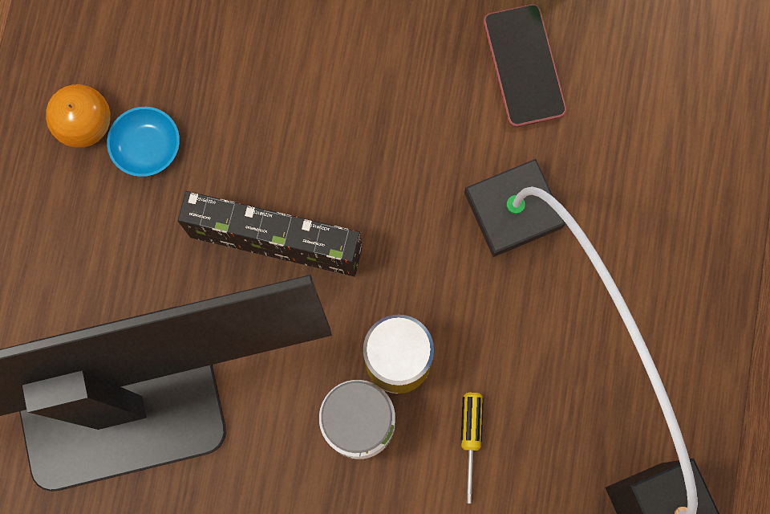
Q: distance between the monitor at [152, 407] and the can at [398, 353]? (in m) About 0.30m
Depth reading at point [193, 115]? (in m) About 1.45m
What's the range from the camera to the monitor at [152, 407]? (in m) About 1.37m
